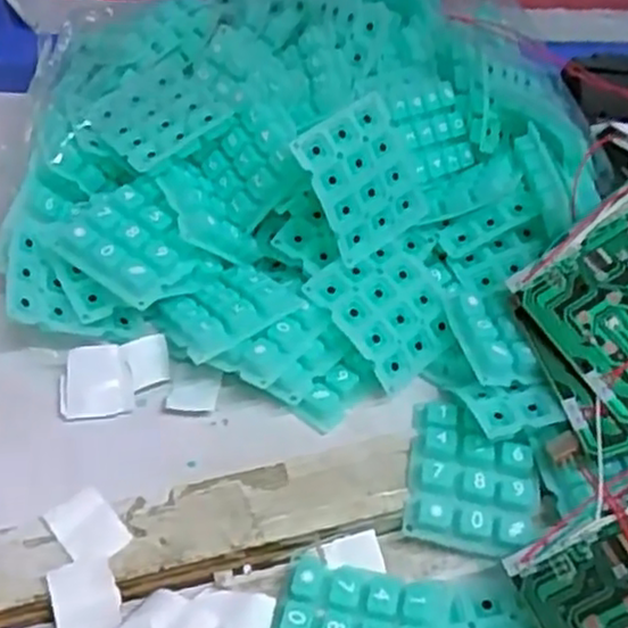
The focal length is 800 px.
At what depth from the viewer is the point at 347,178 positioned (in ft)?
1.087

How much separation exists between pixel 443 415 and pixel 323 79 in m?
0.165

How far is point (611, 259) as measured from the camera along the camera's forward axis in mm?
320

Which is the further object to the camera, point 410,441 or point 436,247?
point 436,247

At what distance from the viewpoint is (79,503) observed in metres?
0.293

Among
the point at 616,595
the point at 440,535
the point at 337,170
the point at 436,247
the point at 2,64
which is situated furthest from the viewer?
the point at 2,64

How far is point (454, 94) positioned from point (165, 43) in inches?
5.76

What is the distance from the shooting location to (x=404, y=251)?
0.351 meters

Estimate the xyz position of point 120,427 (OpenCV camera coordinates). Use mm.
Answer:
(-77, 45, 320)

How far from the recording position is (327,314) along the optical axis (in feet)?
1.076

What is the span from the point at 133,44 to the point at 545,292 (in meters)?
0.233

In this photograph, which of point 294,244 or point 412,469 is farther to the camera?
point 294,244

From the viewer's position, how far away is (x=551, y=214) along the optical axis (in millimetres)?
346

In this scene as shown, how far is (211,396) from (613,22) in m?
0.380

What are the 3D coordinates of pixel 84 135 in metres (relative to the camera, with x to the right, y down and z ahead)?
(-0.104, -0.081, 0.359)

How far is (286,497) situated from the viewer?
11.91 inches

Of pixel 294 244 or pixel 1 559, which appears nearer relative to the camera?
pixel 1 559

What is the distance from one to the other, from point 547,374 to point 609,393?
0.078 ft

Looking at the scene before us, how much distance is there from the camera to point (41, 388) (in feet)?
1.072

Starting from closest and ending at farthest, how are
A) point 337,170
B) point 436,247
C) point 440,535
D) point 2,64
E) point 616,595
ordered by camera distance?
point 616,595 → point 440,535 → point 337,170 → point 436,247 → point 2,64

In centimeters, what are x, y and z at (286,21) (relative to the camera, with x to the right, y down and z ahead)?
(-1.4, -14.9, 40.1)

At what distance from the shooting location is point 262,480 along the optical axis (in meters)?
0.307

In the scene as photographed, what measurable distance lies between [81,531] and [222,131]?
17.8 centimetres
